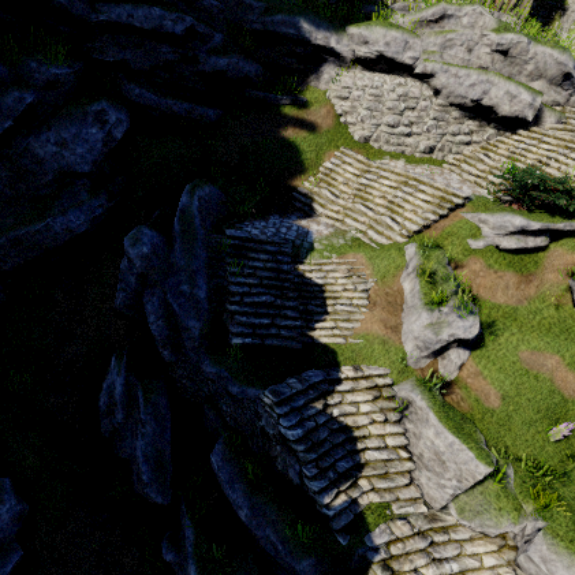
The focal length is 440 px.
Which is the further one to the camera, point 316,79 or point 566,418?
point 316,79

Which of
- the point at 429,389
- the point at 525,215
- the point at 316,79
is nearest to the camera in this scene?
the point at 429,389

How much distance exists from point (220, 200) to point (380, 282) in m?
6.24

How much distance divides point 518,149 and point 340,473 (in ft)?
47.3

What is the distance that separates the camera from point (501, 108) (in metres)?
19.0

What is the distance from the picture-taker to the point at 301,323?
1359cm

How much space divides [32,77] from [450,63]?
14834 mm

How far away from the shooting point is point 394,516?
36.0 feet

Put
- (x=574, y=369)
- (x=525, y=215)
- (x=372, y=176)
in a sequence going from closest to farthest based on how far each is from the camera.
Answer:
(x=574, y=369) → (x=525, y=215) → (x=372, y=176)

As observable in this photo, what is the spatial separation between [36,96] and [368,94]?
12.5 meters

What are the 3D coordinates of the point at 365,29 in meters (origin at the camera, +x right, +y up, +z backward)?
(2.82, 9.73, -18.42)

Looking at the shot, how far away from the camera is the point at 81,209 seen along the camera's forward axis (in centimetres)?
1343

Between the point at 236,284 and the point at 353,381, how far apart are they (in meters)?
4.48

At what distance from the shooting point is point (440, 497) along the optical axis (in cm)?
1122

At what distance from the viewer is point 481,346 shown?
1363 cm

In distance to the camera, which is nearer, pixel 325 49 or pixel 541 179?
pixel 541 179

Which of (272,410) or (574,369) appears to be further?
(574,369)

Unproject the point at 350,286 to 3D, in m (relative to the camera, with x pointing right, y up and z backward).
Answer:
(1.92, -0.04, -14.36)

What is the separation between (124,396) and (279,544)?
617 cm

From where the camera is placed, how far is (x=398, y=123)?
1944cm

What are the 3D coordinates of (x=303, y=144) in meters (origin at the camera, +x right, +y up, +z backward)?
(0.54, 5.71, -18.76)

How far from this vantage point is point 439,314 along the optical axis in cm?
1318

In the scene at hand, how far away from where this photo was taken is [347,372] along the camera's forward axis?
12601 millimetres
